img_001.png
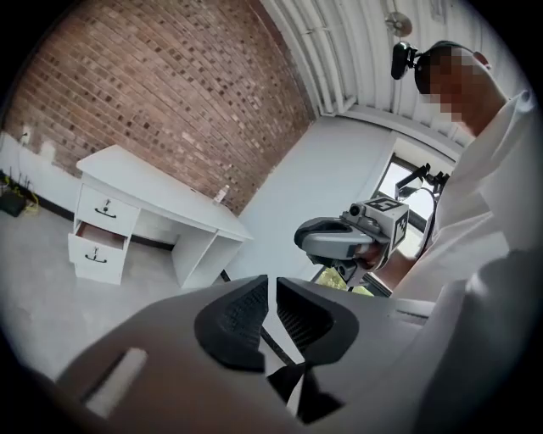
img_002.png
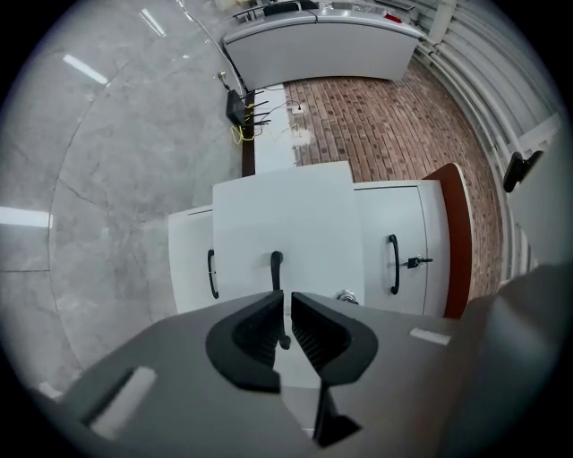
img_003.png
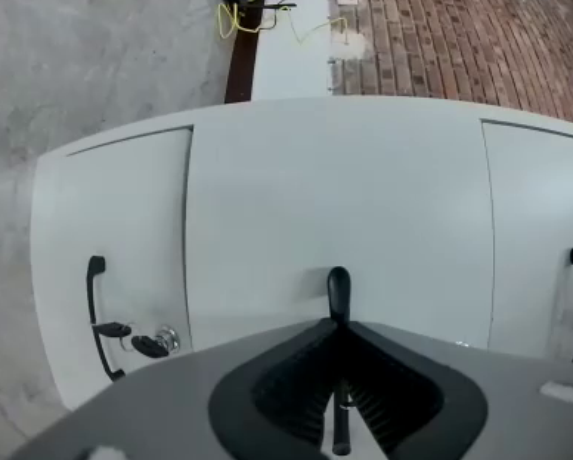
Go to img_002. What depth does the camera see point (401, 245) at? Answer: Somewhere near 0.217 metres.
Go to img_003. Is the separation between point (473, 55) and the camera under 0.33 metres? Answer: No
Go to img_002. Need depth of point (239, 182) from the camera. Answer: Depth: 0.163 metres.
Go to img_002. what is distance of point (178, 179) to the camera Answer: Roughly 0.391 metres from the viewpoint.
